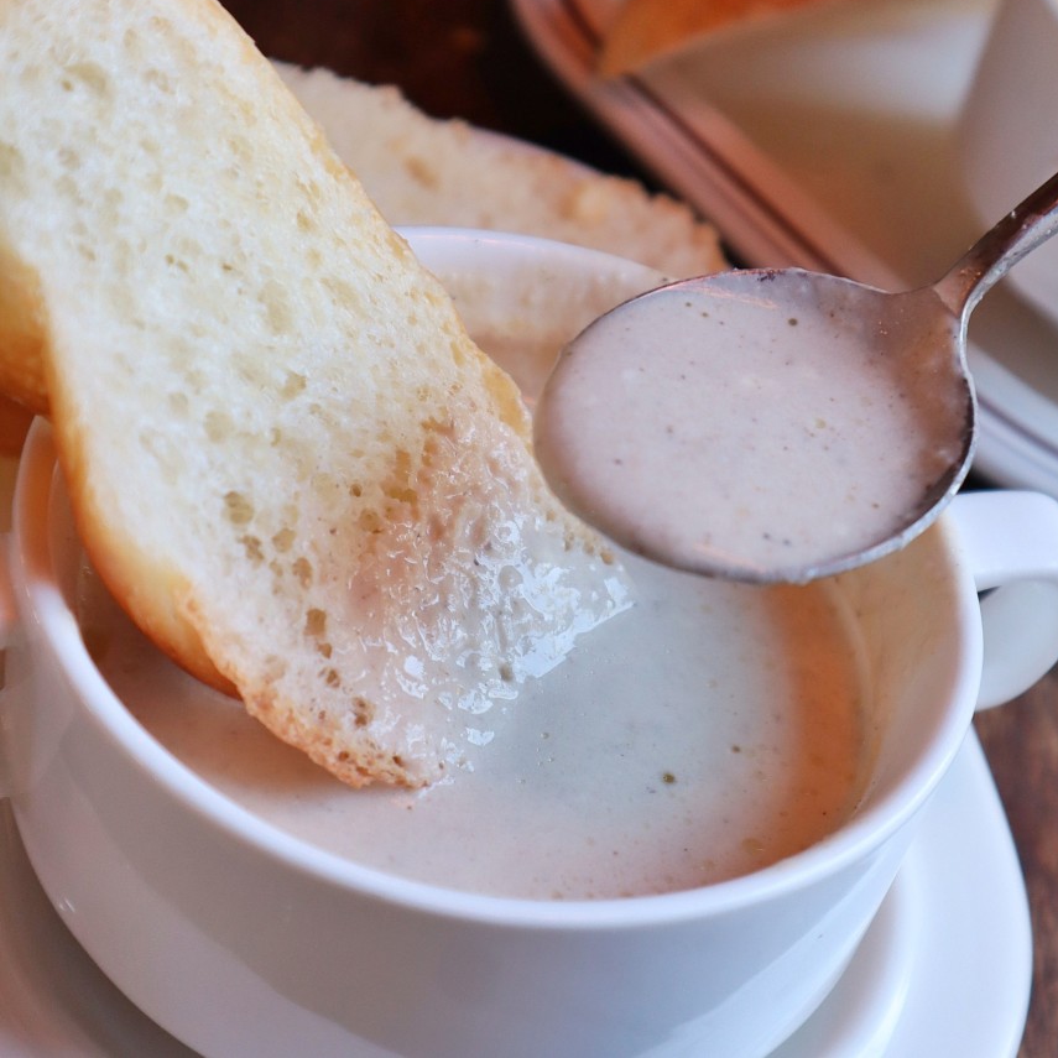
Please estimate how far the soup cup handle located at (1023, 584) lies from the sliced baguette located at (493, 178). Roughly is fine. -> 12 cm
